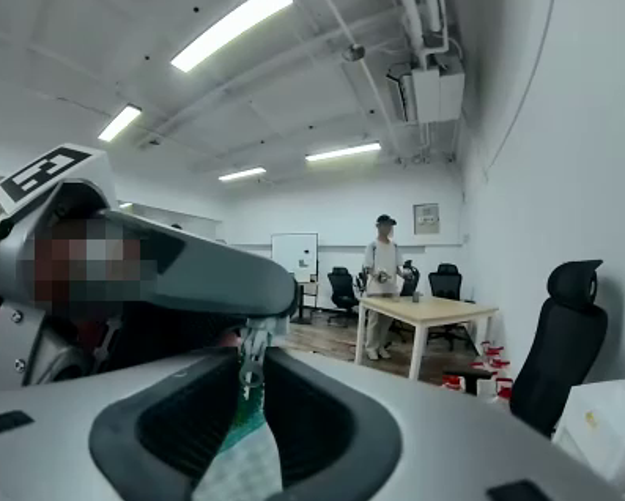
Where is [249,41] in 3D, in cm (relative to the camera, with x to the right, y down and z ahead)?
(-59.3, -243.6, 211.3)

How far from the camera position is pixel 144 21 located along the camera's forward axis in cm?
151.6

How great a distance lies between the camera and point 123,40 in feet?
5.43

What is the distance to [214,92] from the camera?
2724 millimetres

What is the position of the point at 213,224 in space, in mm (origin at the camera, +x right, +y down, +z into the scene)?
(-2841, -741, 6397)

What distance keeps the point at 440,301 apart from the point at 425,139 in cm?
261.0

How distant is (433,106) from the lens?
2449mm

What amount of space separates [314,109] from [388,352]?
12.088 ft

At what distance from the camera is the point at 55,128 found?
7.202 ft

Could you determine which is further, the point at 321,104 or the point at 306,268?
the point at 306,268

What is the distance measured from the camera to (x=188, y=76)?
254.9 cm

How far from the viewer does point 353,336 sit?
3807 mm

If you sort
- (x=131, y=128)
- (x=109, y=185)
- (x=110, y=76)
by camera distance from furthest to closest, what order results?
(x=131, y=128)
(x=110, y=76)
(x=109, y=185)

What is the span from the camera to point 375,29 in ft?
6.51

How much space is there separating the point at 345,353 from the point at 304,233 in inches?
117.92

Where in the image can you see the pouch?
[232, 500]

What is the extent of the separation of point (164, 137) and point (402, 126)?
4391 mm
